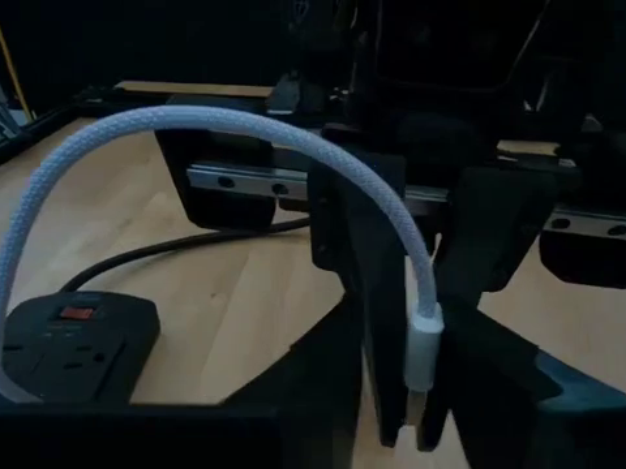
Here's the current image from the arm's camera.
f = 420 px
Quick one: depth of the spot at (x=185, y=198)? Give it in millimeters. 164 millimeters.
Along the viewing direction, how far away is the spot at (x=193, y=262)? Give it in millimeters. 390 millimeters.
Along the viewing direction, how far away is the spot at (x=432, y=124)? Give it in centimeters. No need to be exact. 14 centimeters.
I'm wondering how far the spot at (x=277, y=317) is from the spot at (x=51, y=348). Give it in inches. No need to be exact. 6 inches.
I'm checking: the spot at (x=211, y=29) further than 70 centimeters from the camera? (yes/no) Yes.
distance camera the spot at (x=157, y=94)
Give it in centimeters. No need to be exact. 71 centimeters.
